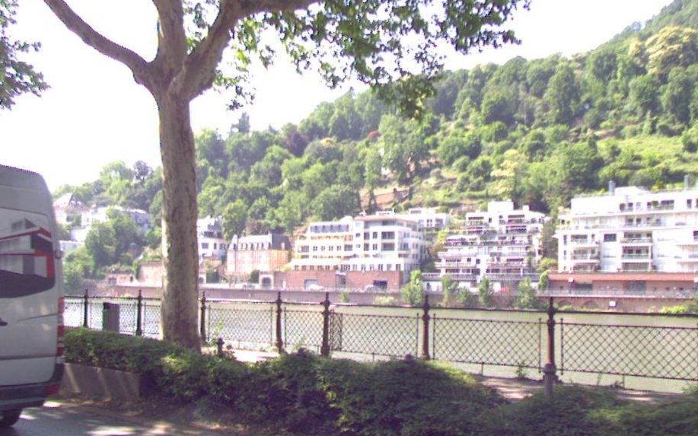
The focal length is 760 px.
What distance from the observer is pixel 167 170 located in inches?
480

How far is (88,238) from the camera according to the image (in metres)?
6.74

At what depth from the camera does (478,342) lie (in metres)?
12.6

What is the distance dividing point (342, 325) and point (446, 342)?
2249mm

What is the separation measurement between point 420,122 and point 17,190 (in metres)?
14.0

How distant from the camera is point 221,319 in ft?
56.9

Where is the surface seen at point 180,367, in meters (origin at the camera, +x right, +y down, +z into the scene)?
(-2.01, 1.72, 8.86)

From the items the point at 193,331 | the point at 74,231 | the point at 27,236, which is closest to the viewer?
the point at 27,236

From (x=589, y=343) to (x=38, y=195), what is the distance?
831 cm

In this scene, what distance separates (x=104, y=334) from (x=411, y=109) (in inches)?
532

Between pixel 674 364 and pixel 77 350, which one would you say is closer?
pixel 77 350

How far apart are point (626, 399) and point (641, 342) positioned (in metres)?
0.91

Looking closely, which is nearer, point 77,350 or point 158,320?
point 77,350

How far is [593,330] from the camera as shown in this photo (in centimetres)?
1133

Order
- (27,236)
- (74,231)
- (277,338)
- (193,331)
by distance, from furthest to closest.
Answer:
(277,338), (193,331), (74,231), (27,236)

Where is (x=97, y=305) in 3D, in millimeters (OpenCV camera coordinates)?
(-2279, 767, 6722)

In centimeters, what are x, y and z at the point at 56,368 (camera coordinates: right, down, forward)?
(-249, 124, 629)

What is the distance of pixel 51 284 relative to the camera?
6329mm

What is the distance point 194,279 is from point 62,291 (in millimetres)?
5733

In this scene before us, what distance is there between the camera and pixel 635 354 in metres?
11.0

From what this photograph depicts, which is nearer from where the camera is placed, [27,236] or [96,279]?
[27,236]

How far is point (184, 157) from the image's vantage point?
40.2ft

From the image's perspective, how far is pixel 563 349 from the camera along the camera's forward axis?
1163 cm
